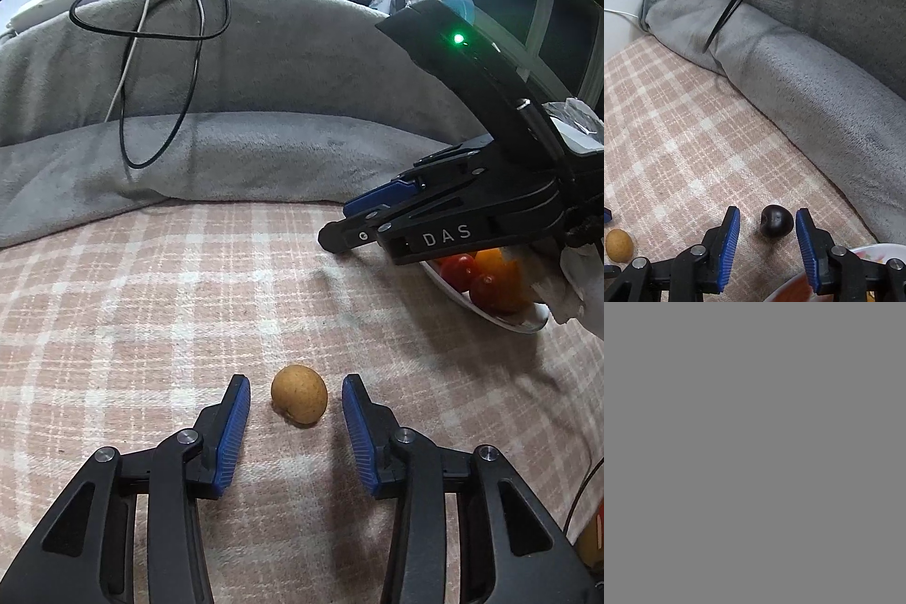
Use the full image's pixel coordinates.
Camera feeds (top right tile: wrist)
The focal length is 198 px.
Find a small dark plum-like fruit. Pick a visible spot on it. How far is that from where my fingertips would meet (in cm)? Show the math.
Where the fingertips would meet: at (767, 218), depth ≈ 12.9 cm
Small dark plum-like fruit: at (776, 220), depth ≈ 12.7 cm
Forward = object depth - fingertip depth = 12.7 - 12.9 = -0.2 cm
Right of the fingertips ≈ 0.6 cm
Down from the fingertips ≈ 0.2 cm
Distance = √(forward² + right² + down²) = √((-0.2)² + 0.6² + 0.2²) = 0.7 cm
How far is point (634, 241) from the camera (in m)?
0.129
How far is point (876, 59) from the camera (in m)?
0.112
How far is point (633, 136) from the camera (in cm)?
16.7
